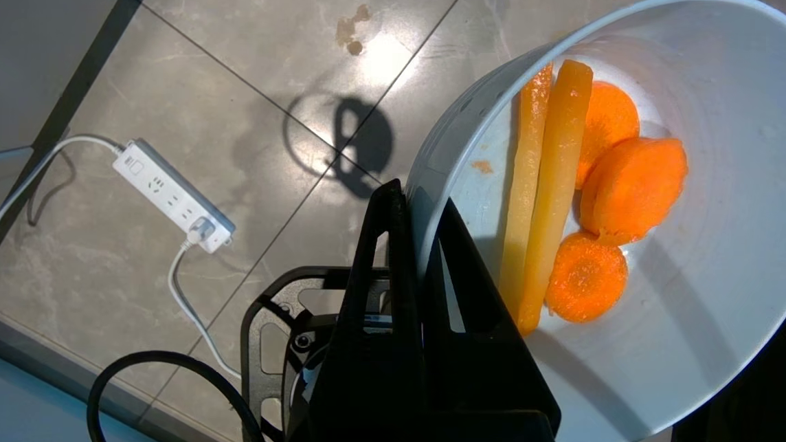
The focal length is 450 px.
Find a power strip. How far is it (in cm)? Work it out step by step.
Pixel: (142, 166)
Edge pixels: (124, 149), (226, 244)
Span in pixels = √((226 - 124)² + (244 - 149)²) = 139 px
Real span ≈ 21.5 cm
Distance = focal length × real span / span in pixels = 450 × 21.5 / 139 = 69.6 cm
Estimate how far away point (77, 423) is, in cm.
76.8
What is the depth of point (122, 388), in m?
0.857
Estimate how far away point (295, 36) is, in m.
0.685
